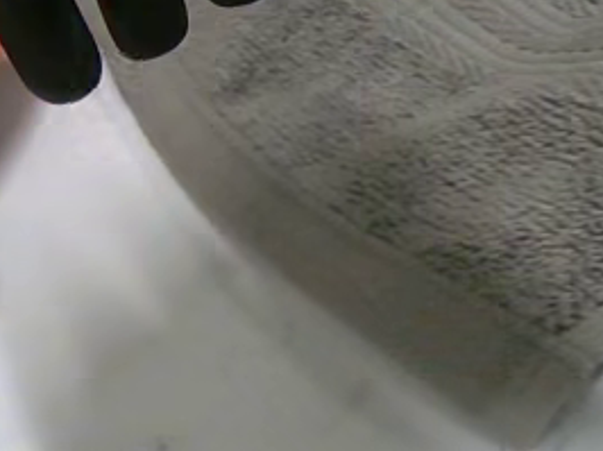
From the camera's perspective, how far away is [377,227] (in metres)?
0.190

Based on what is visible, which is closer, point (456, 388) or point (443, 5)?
point (456, 388)

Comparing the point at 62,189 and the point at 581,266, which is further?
the point at 62,189

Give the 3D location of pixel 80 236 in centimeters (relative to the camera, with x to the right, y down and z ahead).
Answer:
(-5.6, 0.3, 23.1)

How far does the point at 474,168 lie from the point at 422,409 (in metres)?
0.058

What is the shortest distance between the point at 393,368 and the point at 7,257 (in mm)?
119

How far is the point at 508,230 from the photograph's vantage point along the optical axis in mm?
174

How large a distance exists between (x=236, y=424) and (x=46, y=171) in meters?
0.118

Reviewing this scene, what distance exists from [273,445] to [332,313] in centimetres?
2.9

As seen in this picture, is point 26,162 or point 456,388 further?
point 26,162

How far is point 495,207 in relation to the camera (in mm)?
179

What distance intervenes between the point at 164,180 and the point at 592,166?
0.110 metres

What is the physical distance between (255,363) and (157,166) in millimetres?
79

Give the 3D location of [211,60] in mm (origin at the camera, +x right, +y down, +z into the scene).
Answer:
(-25, -48, 258)

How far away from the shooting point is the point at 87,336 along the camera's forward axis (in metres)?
0.205

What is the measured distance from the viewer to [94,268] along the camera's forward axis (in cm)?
22.1

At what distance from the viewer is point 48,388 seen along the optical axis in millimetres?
198

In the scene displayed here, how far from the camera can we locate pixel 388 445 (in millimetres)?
153

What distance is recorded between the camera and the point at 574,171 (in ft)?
0.585

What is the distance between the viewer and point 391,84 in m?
0.220

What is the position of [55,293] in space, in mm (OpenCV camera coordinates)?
(-59, 16, 220)
